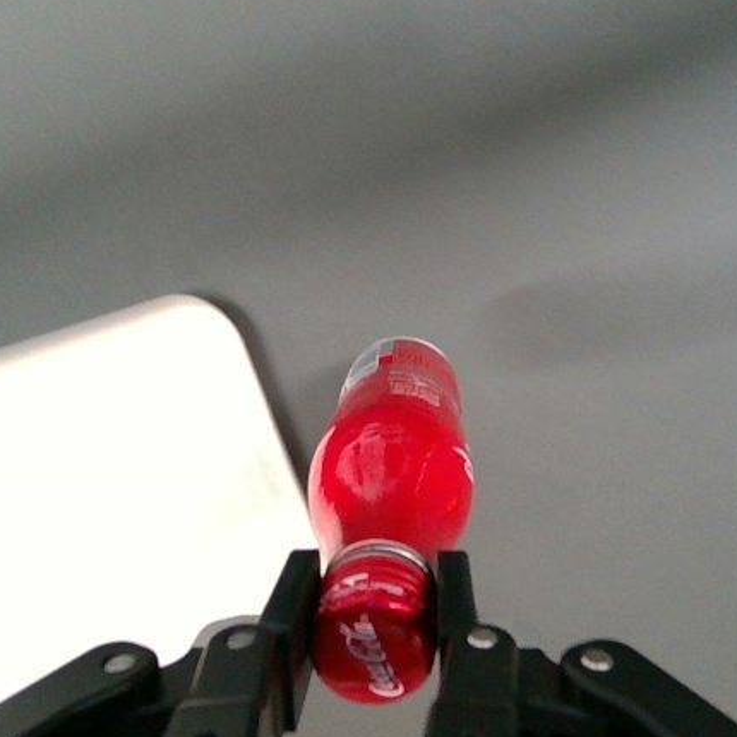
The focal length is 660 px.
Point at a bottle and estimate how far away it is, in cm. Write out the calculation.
Location: (389, 480)
Endpoints: (312, 519), (467, 519)
Span in pixels = 467 - 312 = 155 px
Real span ~ 4.2 cm
Depth = focal length * real span / span in pixels = 660 * 4.2 / 155 = 17.9 cm
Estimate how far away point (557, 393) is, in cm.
42.2
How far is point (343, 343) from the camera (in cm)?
41.9
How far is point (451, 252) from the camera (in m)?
0.403
